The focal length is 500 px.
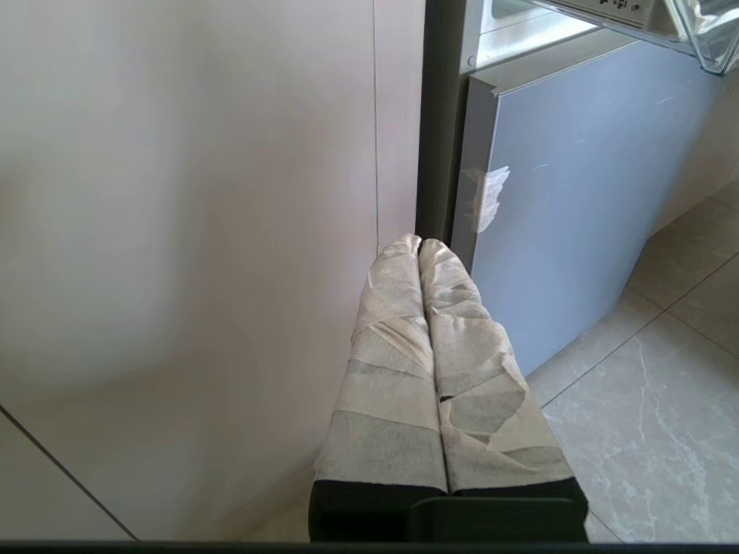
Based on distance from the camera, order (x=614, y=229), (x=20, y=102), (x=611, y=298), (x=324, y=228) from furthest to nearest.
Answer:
(x=611, y=298), (x=614, y=229), (x=324, y=228), (x=20, y=102)

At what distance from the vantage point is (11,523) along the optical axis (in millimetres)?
592

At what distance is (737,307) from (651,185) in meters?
0.66

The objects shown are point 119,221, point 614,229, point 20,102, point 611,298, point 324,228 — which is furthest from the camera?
point 611,298

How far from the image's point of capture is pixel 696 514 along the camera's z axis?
970mm

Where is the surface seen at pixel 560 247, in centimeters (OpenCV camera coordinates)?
(32.3, -5.1, 85.9)

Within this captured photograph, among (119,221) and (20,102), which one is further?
(119,221)

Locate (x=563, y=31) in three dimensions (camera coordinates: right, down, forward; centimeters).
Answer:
(24.5, -31.1, 64.0)

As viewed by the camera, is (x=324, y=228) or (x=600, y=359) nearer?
(x=324, y=228)

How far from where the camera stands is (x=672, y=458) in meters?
1.05

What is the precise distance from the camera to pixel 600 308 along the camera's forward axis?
3.975 ft

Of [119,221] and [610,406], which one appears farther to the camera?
[610,406]

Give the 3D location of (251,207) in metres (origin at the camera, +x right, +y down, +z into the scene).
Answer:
(-0.126, -0.074, 0.535)

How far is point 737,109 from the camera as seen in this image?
1.27m

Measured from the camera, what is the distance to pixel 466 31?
0.55 meters

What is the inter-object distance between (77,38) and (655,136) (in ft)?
2.73

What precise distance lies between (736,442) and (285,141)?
1148 millimetres

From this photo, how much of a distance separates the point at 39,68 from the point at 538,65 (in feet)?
1.64

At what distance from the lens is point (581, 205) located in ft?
2.68

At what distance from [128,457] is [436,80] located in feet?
2.00

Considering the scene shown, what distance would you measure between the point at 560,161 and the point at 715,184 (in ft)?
3.82

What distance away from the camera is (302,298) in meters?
0.67

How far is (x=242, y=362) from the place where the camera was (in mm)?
672
